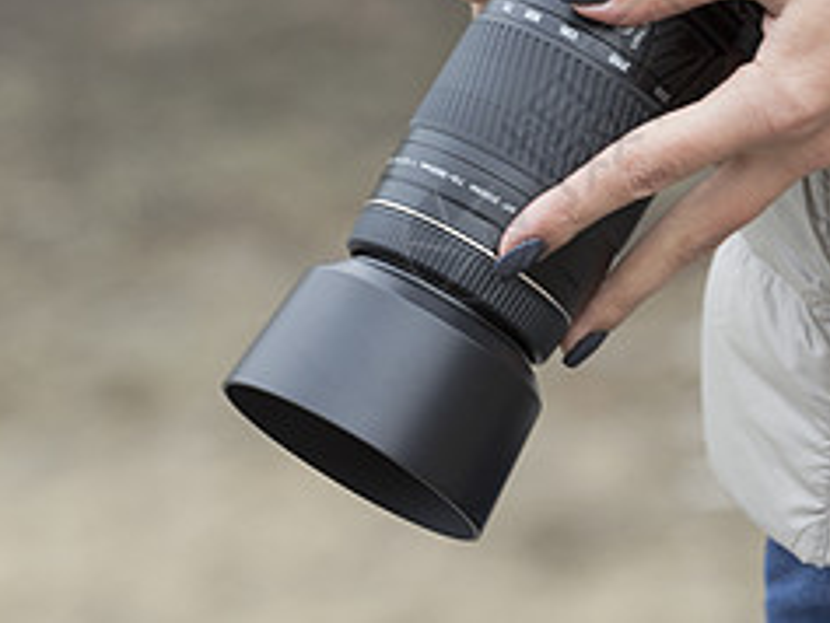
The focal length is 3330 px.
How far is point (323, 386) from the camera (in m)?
0.99
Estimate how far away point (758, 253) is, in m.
1.14
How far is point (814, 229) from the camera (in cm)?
108.7
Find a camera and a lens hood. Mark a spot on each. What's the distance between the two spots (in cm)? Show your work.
Camera: pixel (527, 99), depth ~ 100.5 cm
Lens hood: pixel (390, 393), depth ~ 98.8 cm
Gap across the image ~ 9.6 cm
Depth gap = 100.5 - 98.8 = 1.7 cm
Total distance = sqrt(gap across the image**2 + depth gap**2) = sqrt(9.6**2 + 1.7**2) = 9.7 cm
